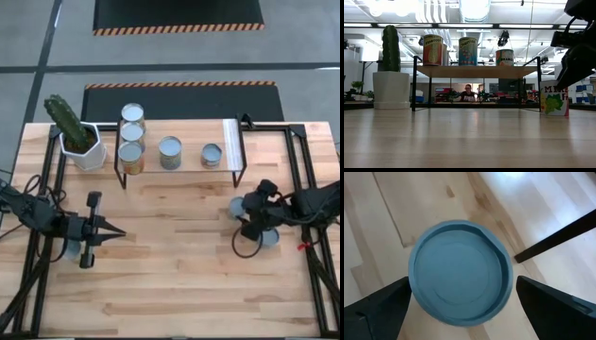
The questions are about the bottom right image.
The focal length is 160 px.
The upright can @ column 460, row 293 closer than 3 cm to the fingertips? Yes.
